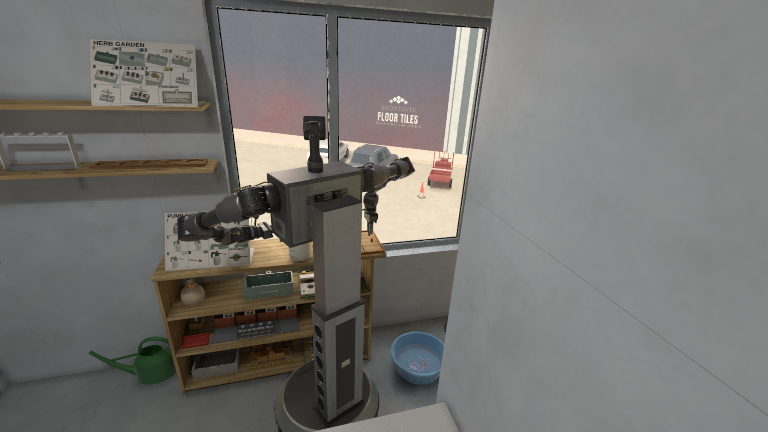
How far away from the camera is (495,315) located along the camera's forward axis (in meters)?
0.82

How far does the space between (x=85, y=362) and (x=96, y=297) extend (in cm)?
50.0

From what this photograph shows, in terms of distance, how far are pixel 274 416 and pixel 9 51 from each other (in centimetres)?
217.9

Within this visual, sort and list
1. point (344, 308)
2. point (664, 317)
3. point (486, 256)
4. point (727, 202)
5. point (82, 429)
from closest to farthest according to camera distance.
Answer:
point (727, 202)
point (664, 317)
point (486, 256)
point (344, 308)
point (82, 429)

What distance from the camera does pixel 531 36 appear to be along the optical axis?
0.64m

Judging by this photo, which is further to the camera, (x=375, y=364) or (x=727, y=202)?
(x=375, y=364)

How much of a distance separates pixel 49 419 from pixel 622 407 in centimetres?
276.7

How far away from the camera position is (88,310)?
210.9 cm

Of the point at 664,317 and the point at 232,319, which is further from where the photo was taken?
the point at 232,319

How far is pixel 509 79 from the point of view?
710 mm

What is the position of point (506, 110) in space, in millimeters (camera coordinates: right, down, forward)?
(250, -215, 727)

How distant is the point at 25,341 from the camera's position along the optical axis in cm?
208.3

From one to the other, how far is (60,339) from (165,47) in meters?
1.84

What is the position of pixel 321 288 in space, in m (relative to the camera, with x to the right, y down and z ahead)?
(-0.258, 0.299, 1.471)

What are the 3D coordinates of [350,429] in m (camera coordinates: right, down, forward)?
(-0.098, 0.625, 1.043)

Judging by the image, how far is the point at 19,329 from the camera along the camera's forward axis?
6.714 ft

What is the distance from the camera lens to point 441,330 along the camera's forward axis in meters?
2.76

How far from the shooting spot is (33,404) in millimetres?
2048

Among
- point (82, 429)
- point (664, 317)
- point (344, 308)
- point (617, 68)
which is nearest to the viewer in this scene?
point (664, 317)

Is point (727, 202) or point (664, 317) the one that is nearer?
point (727, 202)

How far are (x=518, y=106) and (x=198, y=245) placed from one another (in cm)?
178.0

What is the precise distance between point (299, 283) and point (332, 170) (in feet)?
3.33

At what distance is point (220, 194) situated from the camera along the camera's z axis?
2043 millimetres
